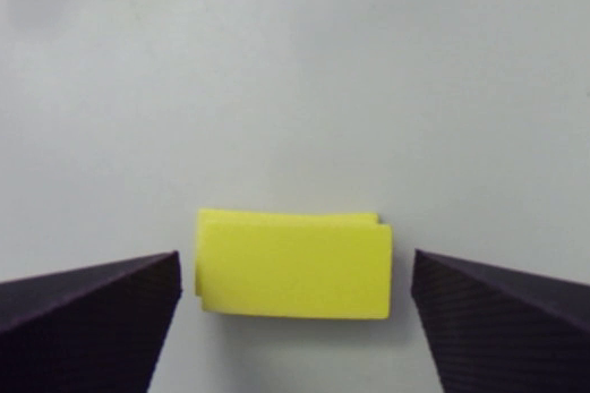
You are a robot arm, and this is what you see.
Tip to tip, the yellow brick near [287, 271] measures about 4.5 cm.
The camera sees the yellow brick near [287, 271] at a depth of 11.6 cm.
